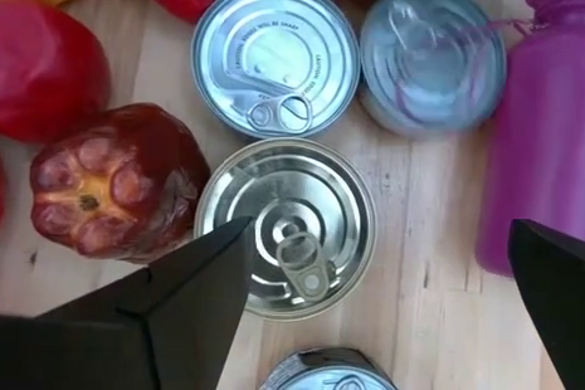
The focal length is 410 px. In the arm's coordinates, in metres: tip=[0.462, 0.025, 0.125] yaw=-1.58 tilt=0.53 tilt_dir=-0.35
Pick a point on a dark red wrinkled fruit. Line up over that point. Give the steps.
Dark red wrinkled fruit: pixel (112, 183)
Going straight down, the gripper lands at: (329, 228)
Error right in the picture ≈ -0.085 m
Error up in the picture ≈ 0.016 m
Picture right, in the arm's axes = (cos(yaw), sin(yaw)) = (cos(-1.58), sin(-1.58)) = (-0.009, -1.000)
Picture up, in the arm's axes = (-sin(yaw), cos(yaw)) = (1.000, -0.009)
Move = error right · picture right + error up · picture up = -0.085 · (-0.009, -1.000) + 0.016 · (1.000, -0.009) = (0.017, 0.085) m
Goal = tip + move = (0.462, 0.025) + (0.017, 0.085) = (0.479, 0.110) m
Length of the move = √(0.017² + 0.085²) = 0.087 m
Lined up before moving (within 0.02 m)? 0.087 ≥ 0.02, so no
